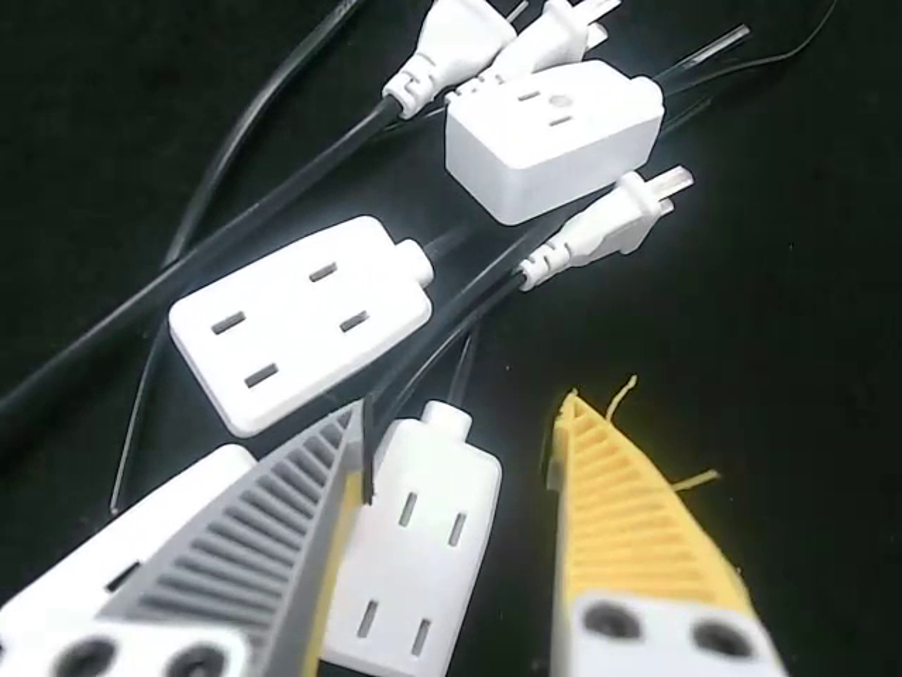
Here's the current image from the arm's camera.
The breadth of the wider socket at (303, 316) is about 3.0 cm.
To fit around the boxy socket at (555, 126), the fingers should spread 3.2 cm.
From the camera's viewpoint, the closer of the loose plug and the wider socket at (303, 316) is the wider socket.
